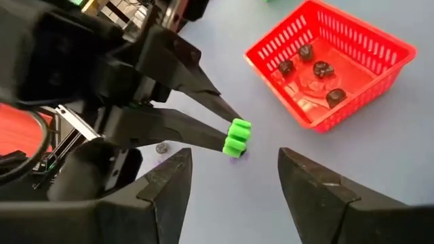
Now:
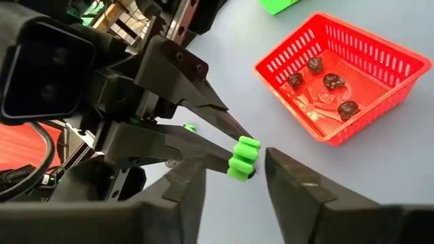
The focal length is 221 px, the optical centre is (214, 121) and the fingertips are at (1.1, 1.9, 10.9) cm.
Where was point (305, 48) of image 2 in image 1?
[296, 35]
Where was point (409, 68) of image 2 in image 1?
[395, 57]
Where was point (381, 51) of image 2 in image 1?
[370, 39]
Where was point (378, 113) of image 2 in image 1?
[364, 101]
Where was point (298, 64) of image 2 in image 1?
[289, 52]
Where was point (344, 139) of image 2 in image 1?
[331, 126]
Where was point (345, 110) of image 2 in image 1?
[333, 98]
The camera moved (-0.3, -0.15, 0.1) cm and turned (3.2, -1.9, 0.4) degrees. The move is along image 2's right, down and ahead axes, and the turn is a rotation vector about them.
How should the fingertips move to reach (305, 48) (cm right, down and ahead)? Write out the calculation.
In image 1: (296, 35)
Lens distortion: small
Corrected for the turn = (296, 35) rotated by (-3.2, 1.9, -0.4) degrees = (302, 47)
Shift in x = 302 − 305 = -3 px, too small to triangulate
Depth by eye ≈ 31.0 cm
Right of the camera ≈ 12.8 cm
Down from the camera ≈ -10.4 cm
From the fingertips = (right, down, depth) − fingertips = (12.8, -10.4, 31.0) − (1.1, 1.9, 10.9) = (11.7, -12.3, 20.1) cm
Is that point where the fingertips would close? no
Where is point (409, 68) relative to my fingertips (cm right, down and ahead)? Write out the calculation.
In image 1: (395, 57)
Lens distortion: small
Corrected for the turn = (395, 57) rotated by (-3.2, 1.9, -0.4) degrees = (404, 67)
Shift in x = 404 − 409 = -5 px, too small to triangulate
Depth by eye ≈ 20.6 cm
Right of the camera ≈ 18.4 cm
Down from the camera ≈ -5.0 cm
From the fingertips = (right, down, depth) − fingertips = (18.4, -5.0, 20.6) − (1.1, 1.9, 10.9) = (17.3, -6.9, 9.7) cm
Is that point where the fingertips would close? no
